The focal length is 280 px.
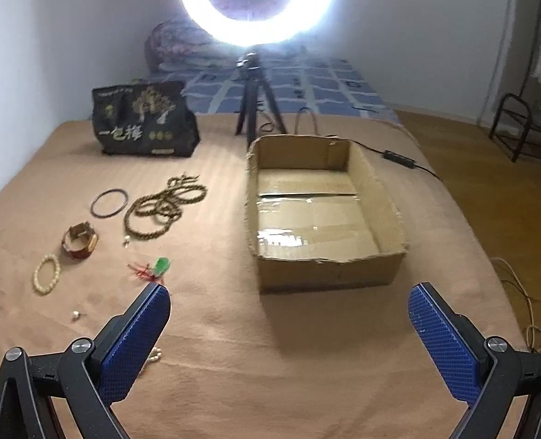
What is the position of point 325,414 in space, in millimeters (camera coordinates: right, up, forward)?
(47, -180, 212)

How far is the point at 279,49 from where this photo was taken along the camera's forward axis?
1091 millimetres

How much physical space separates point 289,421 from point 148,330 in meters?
0.196

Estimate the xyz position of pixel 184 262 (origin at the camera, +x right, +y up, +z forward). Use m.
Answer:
(-0.108, -0.055, 0.343)

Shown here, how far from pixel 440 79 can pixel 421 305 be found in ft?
6.657

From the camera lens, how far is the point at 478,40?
123.5cm

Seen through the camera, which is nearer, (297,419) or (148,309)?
(148,309)

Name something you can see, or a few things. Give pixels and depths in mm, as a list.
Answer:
- floor (502, 219): 883 mm
- pendant (159, 266): 336 mm
- open empty cardboard box (322, 210): 410 mm

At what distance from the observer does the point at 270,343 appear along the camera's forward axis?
270mm

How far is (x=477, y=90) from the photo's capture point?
4.886ft

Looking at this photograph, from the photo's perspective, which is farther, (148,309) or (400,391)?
(400,391)

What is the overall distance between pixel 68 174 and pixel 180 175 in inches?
10.74

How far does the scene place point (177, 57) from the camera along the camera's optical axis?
3.576ft

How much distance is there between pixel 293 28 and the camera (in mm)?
384

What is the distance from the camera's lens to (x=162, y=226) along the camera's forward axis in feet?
1.273

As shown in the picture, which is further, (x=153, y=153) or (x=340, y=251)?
(x=153, y=153)

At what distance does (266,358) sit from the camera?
0.257 m

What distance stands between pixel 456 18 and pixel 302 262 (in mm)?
1970
